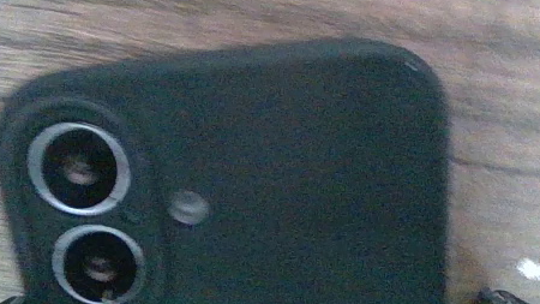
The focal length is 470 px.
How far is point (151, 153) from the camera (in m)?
0.075
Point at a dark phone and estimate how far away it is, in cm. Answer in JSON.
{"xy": [228, 212], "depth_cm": 7.7}
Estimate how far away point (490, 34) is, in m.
0.081
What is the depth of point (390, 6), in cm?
8.0
